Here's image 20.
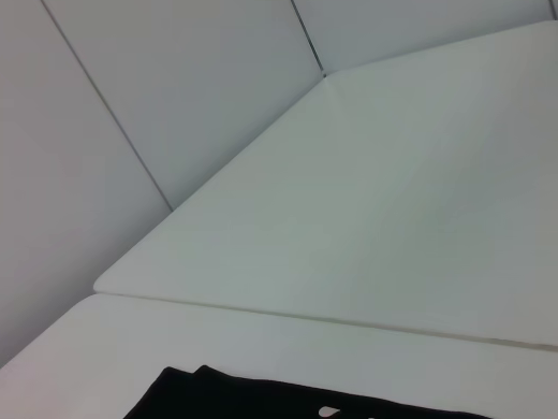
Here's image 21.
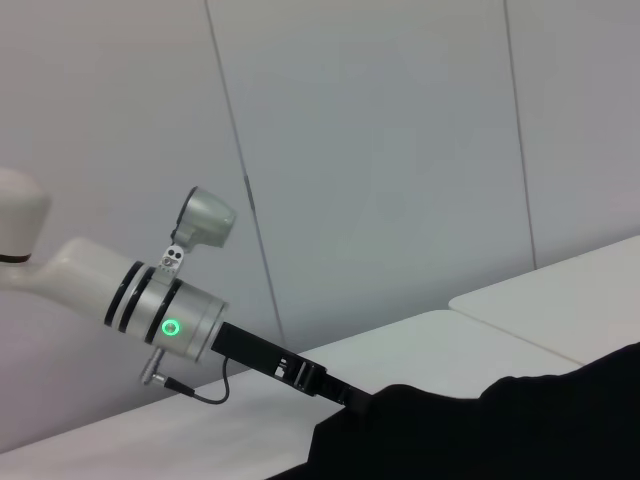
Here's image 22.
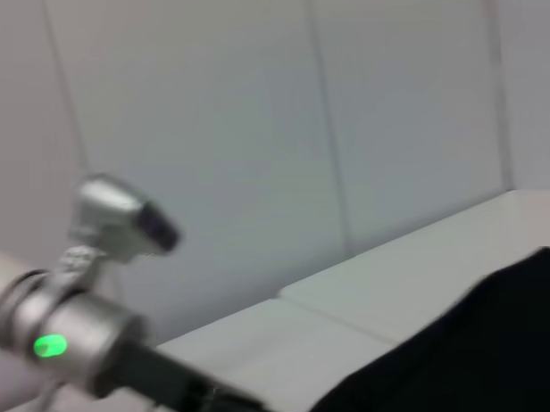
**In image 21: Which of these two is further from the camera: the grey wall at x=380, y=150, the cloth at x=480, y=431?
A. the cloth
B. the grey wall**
B

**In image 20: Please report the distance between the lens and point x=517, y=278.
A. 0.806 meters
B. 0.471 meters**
B

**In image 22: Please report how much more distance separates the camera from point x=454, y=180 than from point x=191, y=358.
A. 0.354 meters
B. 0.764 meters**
A

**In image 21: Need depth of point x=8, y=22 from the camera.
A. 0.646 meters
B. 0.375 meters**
A

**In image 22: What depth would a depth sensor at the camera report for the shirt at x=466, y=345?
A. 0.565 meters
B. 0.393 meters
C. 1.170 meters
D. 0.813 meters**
A

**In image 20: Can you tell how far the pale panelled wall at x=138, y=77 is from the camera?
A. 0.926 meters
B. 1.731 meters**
A

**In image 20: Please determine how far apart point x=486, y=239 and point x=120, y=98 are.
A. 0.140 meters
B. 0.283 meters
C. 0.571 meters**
C

